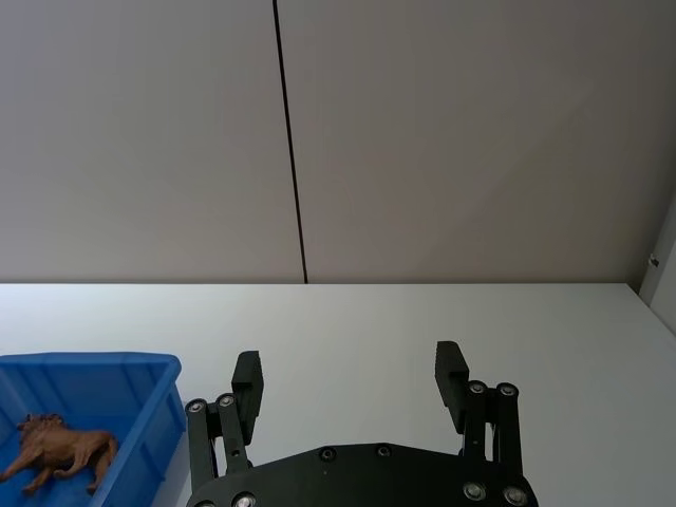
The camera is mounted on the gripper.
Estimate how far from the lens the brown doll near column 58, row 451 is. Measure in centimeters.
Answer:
33.5 cm or so.
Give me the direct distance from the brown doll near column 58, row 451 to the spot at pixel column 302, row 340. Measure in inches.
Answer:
About 9.5 in, straight-line.
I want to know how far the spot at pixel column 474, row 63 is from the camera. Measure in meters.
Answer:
About 0.421 m from the camera.
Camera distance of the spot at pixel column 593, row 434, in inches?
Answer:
The camera is 13.8 in from the spot at pixel column 593, row 434.
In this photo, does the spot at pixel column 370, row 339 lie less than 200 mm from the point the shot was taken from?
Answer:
No
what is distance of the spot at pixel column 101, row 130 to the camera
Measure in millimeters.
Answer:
500 mm, roughly.
